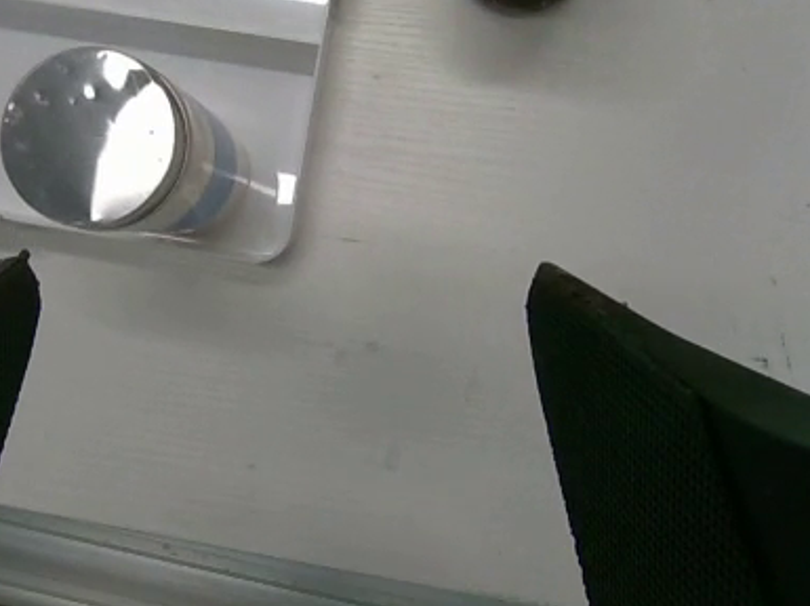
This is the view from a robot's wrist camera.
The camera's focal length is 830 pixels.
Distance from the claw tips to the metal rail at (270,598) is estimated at 30cm.
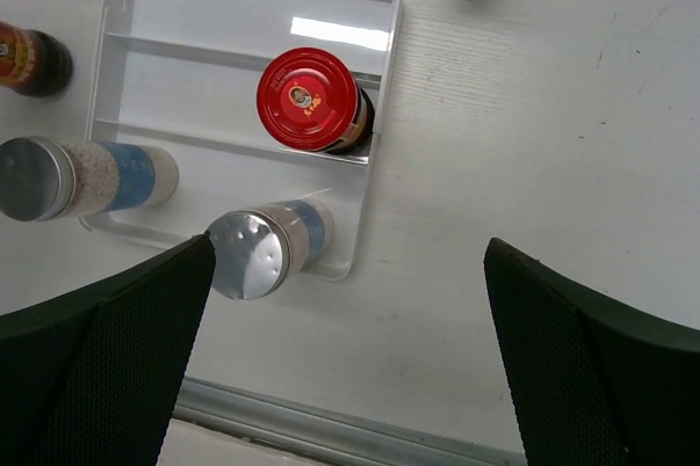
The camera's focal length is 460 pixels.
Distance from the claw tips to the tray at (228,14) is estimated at 36cm.
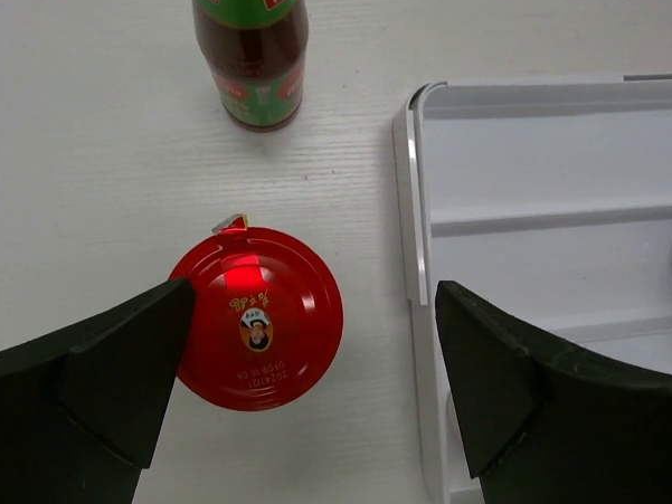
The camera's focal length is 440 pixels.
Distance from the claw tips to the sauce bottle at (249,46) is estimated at 10cm.
